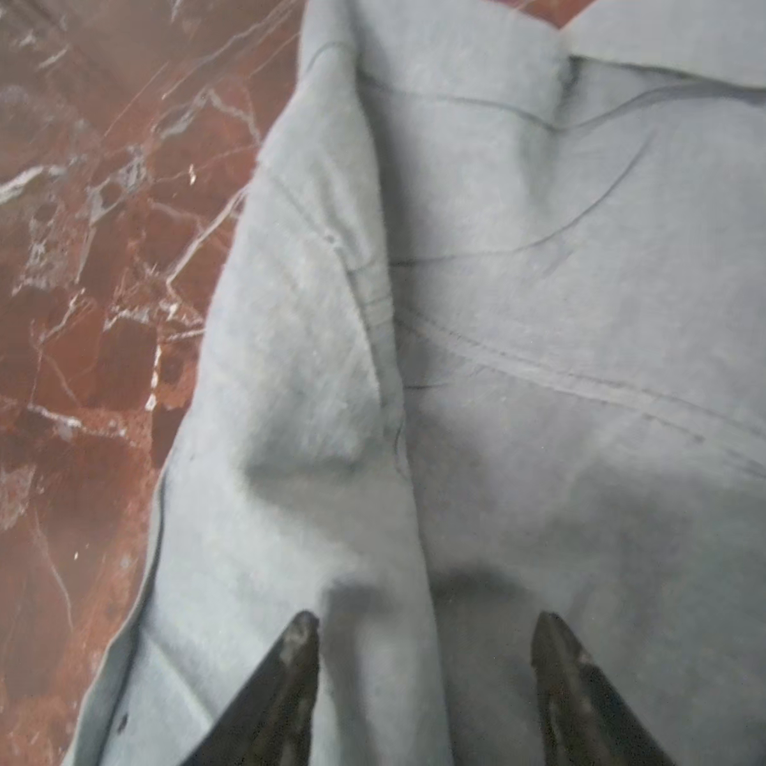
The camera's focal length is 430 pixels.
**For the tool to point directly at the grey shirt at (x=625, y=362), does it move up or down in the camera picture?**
up

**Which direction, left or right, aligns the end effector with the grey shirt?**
right

